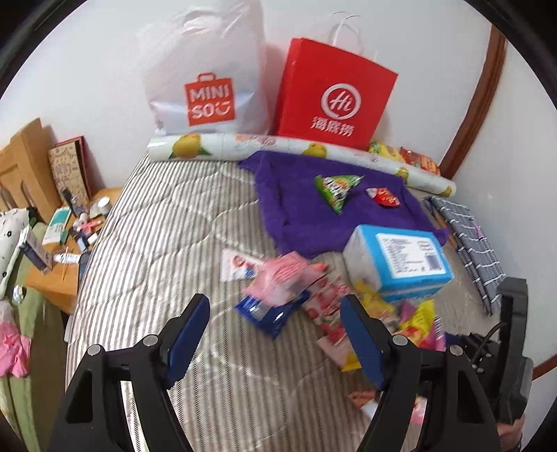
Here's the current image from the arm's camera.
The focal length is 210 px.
Query: Need depth of the purple towel at (296, 209) from the camera. (Unit: mm)
Result: 329 millimetres
Query: Need depth of the red paper bag at (334, 94) from the camera. (Unit: mm)
Result: 344 millimetres
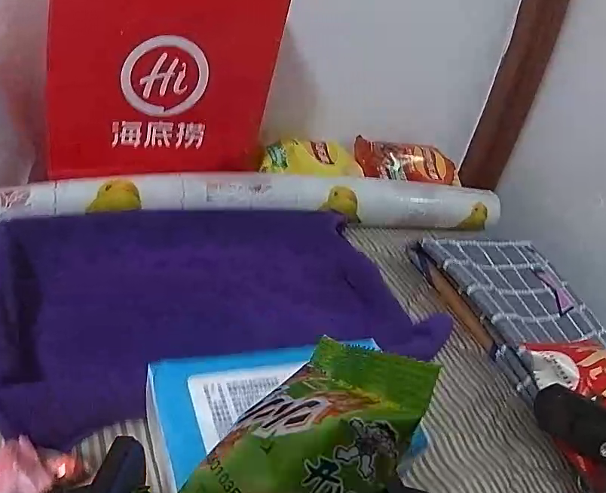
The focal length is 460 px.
Query: Need depth of the red paper bag at (164, 61) from the camera. (Unit: mm)
Result: 404 millimetres
Query: Need depth of the purple towel at (172, 303) from the camera. (Unit: mm)
Result: 373 millimetres
